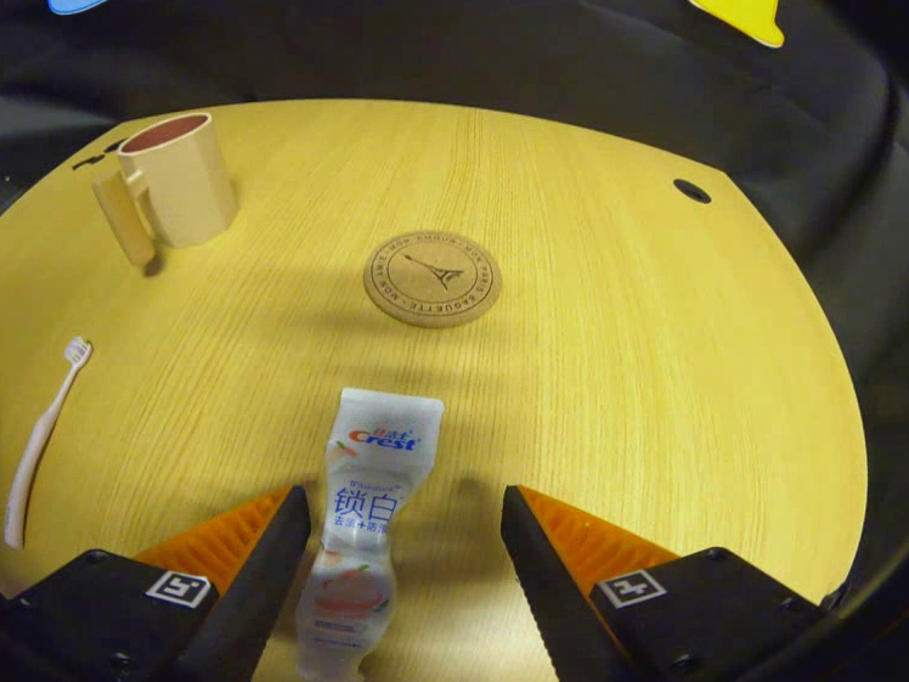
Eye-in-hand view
If the cup started tipping sideways toward the white toothpaste tube, which side of the cup, left or right as the camera sees it, would need a brace?
right
A point further along the ray from the white toothpaste tube past the cup lies on which side of the cup, right or left?
left
If the photo is rotated 90 degrees clockwise, which ends up farther left: the cup or the white toothpaste tube?
the white toothpaste tube
Does the white toothpaste tube miss out on being the less distant of it and the cup from the lens?
no
Cropping in from just one edge, from which edge, bottom or top, would the cup survive longer than the white toothpaste tube?
bottom
